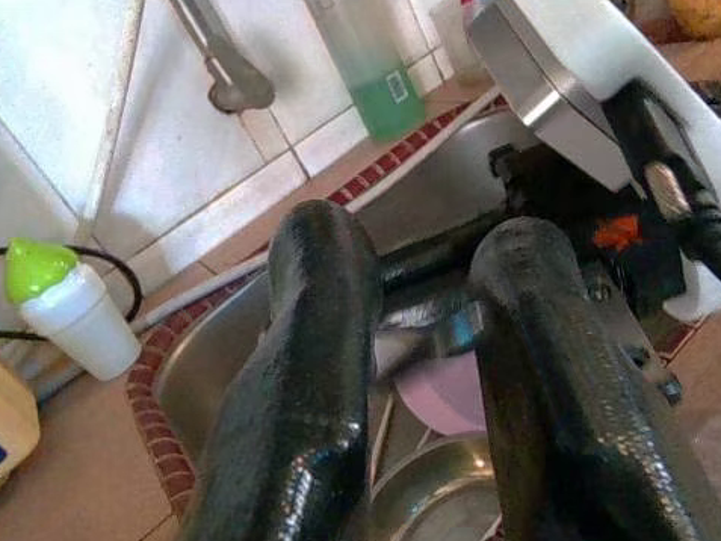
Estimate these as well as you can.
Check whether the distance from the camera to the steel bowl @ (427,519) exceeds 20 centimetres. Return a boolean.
True
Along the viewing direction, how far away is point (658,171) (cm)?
In this image, the depth of point (658,171) is roughly 10.7 centimetres.
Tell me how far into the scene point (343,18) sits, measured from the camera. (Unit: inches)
In camera coordinates, point (343,18) has a depth of 21.2 inches.
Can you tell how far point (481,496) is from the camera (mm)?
From the viewpoint of this photo, point (481,496) is 377 millimetres away.
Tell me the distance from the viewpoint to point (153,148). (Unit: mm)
The z-distance from the camera to point (153,148) is 521 millimetres.
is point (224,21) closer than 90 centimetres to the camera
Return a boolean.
True
